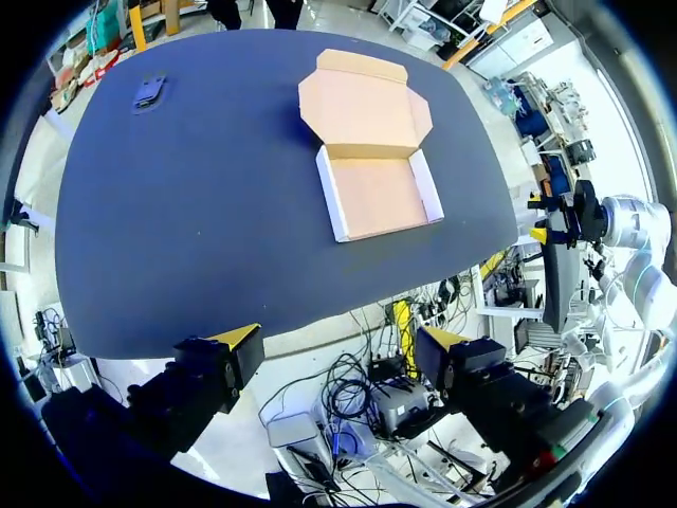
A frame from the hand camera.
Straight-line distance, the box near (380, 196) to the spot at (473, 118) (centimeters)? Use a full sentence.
A straight line from the box near (380, 196) to the spot at (473, 118) would be 56 centimetres long.

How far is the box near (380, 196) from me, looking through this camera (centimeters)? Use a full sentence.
The camera sees the box near (380, 196) at a depth of 37 centimetres.

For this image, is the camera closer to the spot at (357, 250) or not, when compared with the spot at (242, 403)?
yes

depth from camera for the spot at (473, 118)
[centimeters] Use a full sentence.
The camera sees the spot at (473, 118) at a depth of 57 centimetres.

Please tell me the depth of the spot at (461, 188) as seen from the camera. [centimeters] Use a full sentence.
From where the picture was taken, the spot at (461, 188) is about 46 centimetres away.

